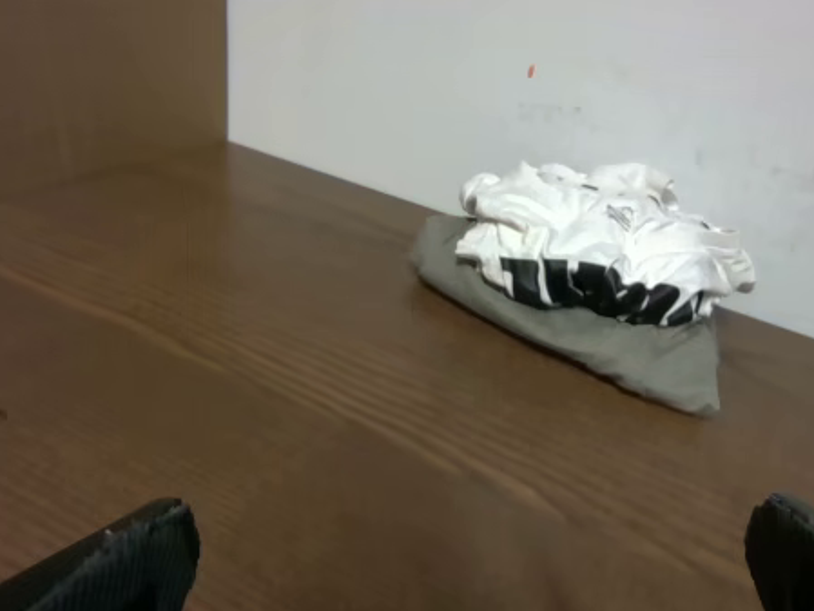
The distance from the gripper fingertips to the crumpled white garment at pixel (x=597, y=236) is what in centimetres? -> 36.9 cm
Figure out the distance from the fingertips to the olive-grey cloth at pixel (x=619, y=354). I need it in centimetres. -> 35.0 cm
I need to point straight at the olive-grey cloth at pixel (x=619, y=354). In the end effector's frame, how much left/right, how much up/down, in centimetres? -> 10.5 cm to the right, then 14.0 cm down
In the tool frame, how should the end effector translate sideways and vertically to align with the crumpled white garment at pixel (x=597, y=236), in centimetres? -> 9.1 cm to the right, then 6.6 cm down
